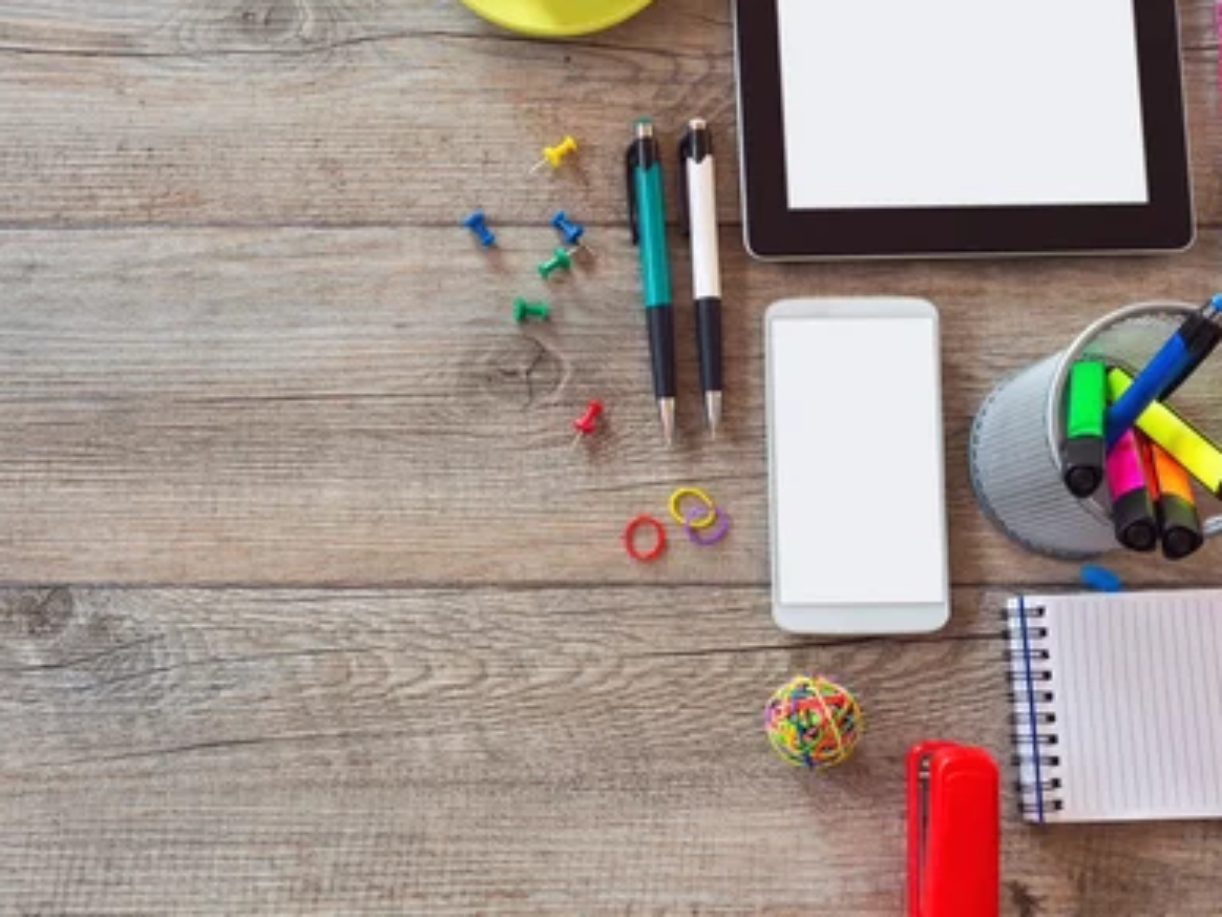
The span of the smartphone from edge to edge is 7.5cm.
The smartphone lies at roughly 110.2cm from the camera.
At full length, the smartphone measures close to 14.2cm.
